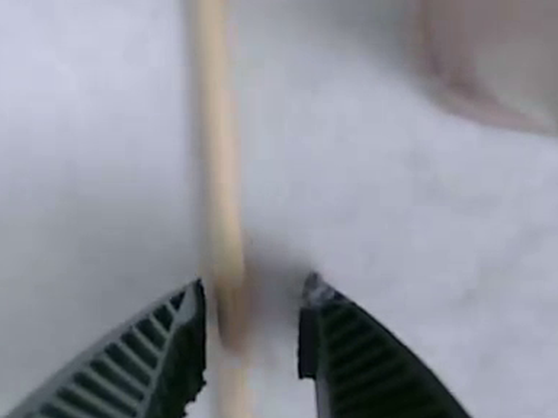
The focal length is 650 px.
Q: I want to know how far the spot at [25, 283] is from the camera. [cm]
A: 13.0 cm
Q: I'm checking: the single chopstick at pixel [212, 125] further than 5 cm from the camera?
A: yes
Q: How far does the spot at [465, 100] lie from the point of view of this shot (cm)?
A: 12.1 cm
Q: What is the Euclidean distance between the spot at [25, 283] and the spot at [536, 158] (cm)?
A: 10.2 cm
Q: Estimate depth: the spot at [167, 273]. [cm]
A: 13.0 cm
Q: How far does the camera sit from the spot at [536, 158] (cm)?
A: 12.4 cm
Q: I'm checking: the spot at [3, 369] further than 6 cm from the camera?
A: yes
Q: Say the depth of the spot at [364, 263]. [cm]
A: 13.0 cm
